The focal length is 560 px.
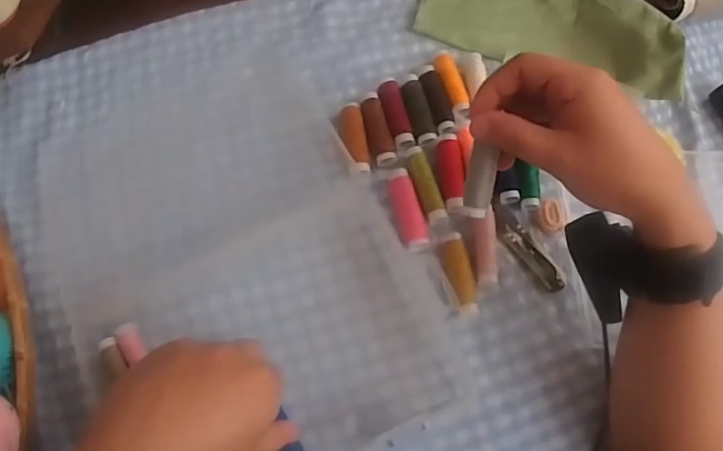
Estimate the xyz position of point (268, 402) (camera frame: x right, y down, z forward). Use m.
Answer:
(-0.051, 0.094, 0.288)

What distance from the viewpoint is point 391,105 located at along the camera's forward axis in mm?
443

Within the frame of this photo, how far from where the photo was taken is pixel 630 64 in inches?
17.18

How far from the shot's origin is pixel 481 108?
0.322 meters

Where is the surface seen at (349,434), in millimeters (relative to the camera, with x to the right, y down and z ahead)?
(-10, 143, 367)

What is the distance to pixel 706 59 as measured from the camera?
491 millimetres

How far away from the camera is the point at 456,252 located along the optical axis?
0.403 m

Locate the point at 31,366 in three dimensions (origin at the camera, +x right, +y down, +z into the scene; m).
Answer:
(-0.213, 0.089, 0.307)

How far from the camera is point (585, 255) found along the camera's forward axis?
0.325 meters

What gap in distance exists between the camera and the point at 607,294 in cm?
32.8

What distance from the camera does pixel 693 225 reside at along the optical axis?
0.906 ft

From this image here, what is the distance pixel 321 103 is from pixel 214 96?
9.2cm

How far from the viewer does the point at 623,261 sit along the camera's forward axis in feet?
1.033
